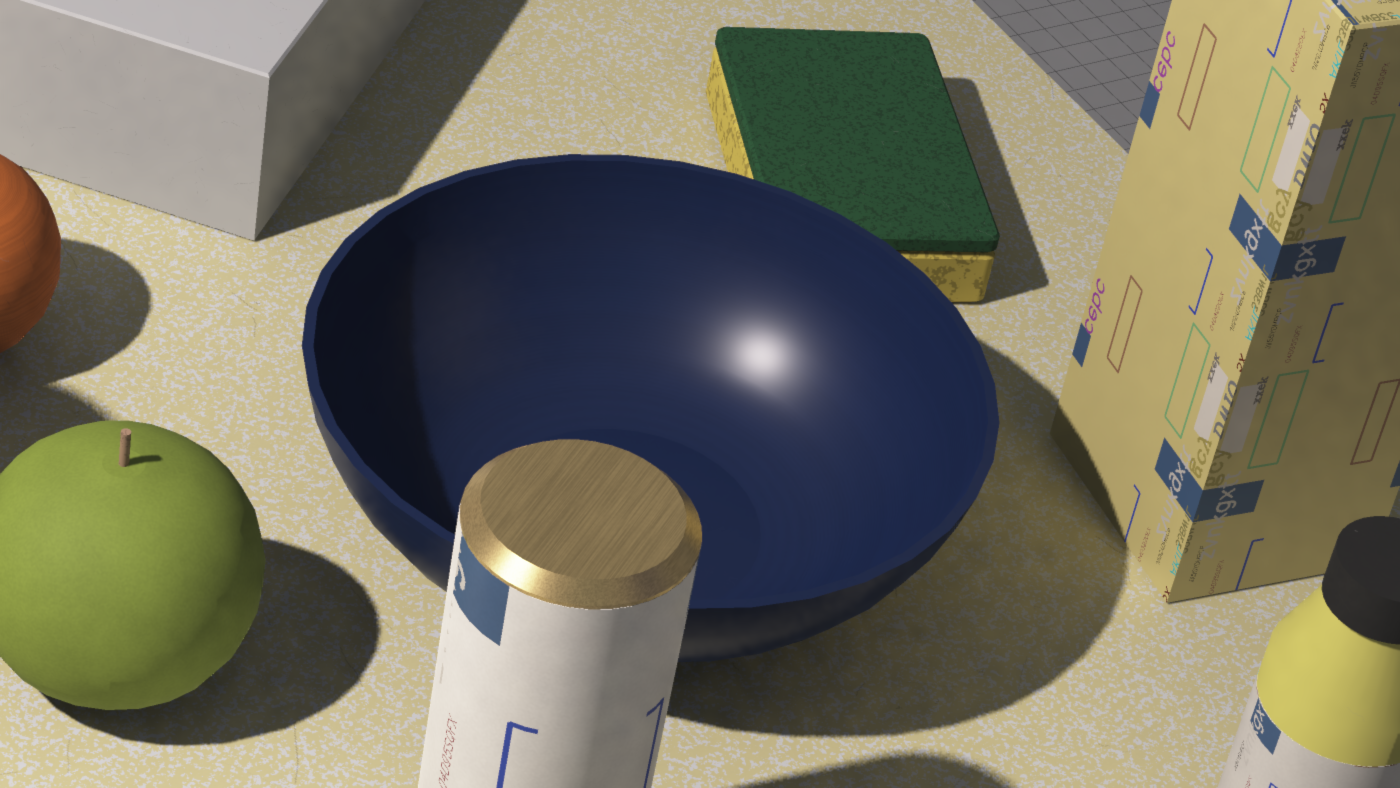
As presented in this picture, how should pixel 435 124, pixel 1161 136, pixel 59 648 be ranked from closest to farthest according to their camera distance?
pixel 59 648, pixel 1161 136, pixel 435 124

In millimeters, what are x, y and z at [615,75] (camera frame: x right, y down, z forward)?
(-27, -101, 1148)

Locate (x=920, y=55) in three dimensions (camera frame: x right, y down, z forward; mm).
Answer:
(69, -106, 1136)

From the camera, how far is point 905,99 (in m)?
1.116

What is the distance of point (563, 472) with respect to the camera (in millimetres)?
793

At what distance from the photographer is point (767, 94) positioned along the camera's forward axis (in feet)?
3.632

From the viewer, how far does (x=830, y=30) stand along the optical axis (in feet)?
3.737

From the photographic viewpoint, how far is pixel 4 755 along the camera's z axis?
2.908 feet

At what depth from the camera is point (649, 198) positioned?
3.344 ft

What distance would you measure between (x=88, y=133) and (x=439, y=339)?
13.1 cm

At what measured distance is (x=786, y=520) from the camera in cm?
98.9

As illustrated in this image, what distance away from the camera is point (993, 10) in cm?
286.3

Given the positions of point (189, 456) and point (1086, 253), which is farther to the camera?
point (1086, 253)

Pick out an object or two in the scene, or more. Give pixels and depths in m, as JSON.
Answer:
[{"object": "bowl", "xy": [665, 364], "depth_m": 1.022}]

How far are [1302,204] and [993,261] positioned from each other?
0.671ft

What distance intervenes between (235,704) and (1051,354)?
287 mm

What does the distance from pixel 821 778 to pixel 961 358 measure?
0.126m

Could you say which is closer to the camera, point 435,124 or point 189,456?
point 189,456
